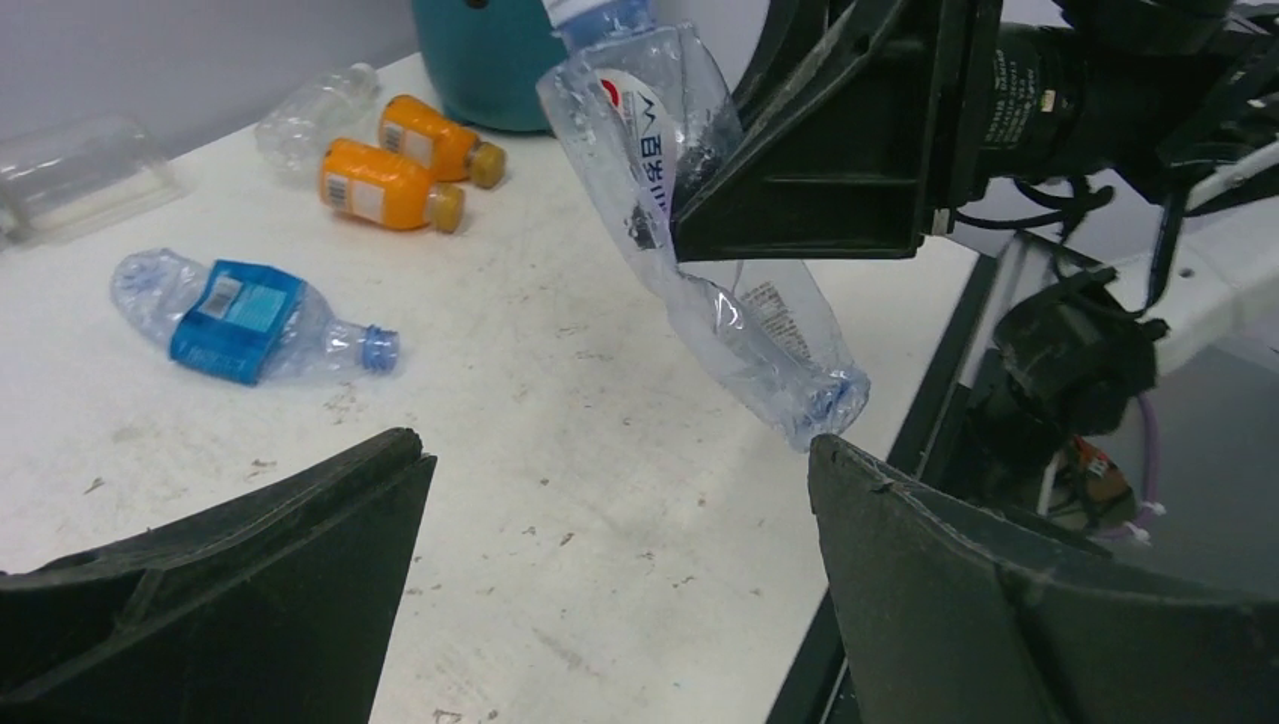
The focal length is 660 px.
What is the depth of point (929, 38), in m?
0.192
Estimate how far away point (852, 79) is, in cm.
19.7
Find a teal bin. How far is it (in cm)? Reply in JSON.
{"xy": [490, 46], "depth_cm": 61.2}
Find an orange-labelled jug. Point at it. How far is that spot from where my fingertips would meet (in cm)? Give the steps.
Where the fingertips would meet: at (613, 444), depth ≈ 14.9 cm
Orange-labelled jug: at (379, 187), depth ≈ 55.4 cm
Forward = object depth − fingertip depth = 55.4 − 14.9 = 40.5 cm
Right of the fingertips ≈ -21.3 cm
Down from the fingertips ≈ -17.2 cm
Total distance = √(forward² + right² + down²) = √(40.5² + (-21.3)² + (-17.2)²) = 48.9 cm
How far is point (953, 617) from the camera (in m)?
0.079
